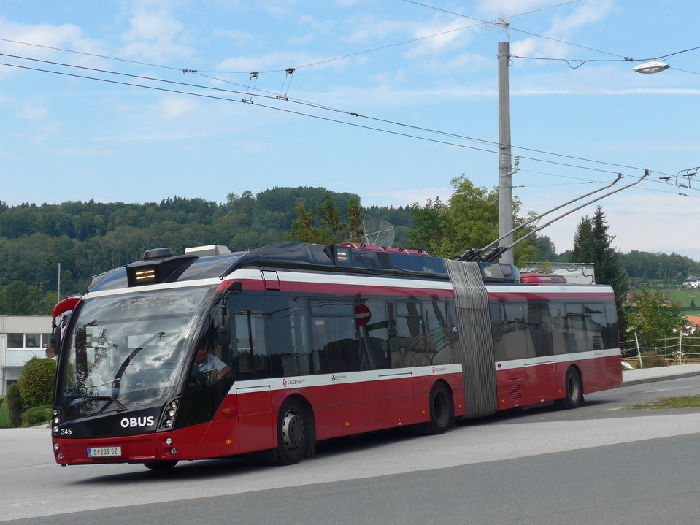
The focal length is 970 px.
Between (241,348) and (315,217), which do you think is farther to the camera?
(315,217)

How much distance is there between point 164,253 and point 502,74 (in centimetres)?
1822

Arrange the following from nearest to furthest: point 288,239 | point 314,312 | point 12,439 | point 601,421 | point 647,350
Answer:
point 314,312
point 601,421
point 12,439
point 288,239
point 647,350

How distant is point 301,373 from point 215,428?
2137mm

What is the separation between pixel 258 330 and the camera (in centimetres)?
1354

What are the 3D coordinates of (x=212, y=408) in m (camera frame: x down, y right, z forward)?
(1.88, -1.77, 12.50)

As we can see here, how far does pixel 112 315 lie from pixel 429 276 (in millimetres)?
7405

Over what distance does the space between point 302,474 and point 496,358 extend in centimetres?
904

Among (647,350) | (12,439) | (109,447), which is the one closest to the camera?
(109,447)

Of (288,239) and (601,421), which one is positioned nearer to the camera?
(601,421)

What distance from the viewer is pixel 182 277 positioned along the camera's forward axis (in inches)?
523

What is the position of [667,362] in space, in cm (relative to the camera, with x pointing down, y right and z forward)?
(453, 1438, 4416)

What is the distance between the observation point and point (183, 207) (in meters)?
77.0

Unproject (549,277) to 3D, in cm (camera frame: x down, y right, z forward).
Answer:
(35, 484, 2363)

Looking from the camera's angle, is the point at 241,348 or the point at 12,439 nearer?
the point at 241,348

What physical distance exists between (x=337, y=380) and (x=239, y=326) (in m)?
2.57

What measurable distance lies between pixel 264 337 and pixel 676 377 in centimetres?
2628

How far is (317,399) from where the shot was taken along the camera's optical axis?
1462cm

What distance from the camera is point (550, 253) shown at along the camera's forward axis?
245 ft

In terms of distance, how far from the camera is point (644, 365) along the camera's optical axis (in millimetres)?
43553

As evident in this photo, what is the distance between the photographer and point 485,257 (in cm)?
2715

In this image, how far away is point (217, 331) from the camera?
12.7 m

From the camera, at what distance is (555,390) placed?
74.3 feet
